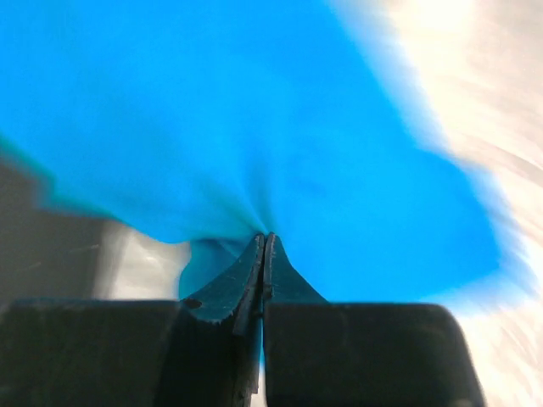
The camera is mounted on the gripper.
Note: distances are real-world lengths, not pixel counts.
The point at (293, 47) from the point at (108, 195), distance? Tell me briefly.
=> 147mm
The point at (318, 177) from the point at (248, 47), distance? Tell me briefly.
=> 93mm
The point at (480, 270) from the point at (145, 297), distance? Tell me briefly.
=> 265mm
